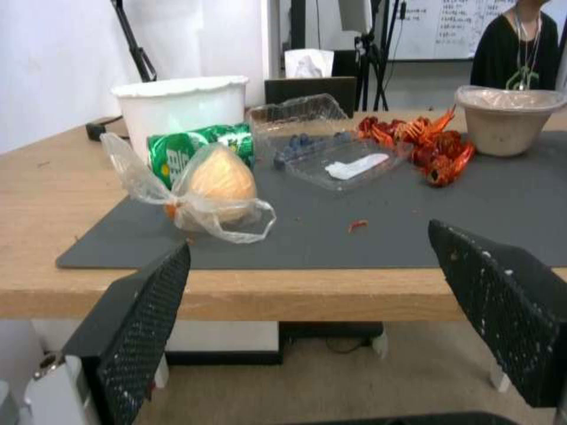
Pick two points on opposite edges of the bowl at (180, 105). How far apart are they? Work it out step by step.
True size ~ 20.4 cm
Edges: (126, 126), (247, 81)
Apparent size = sqrt((247 - 126)**2 + (126 - 81)**2) = 129 px
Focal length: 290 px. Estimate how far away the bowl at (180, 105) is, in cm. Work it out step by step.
Depth = focal length * true size / apparent size = 290 * 20.4 / 129 = 45.9 cm
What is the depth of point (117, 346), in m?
0.070
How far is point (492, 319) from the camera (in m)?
0.084
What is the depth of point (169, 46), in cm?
80.9
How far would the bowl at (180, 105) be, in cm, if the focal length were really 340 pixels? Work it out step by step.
Depth = focal length * true size / apparent size = 340 * 20.4 / 129 = 53.8 cm
